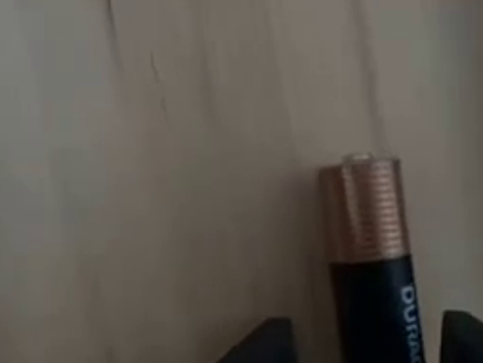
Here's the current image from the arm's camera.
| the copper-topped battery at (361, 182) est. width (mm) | 13 |
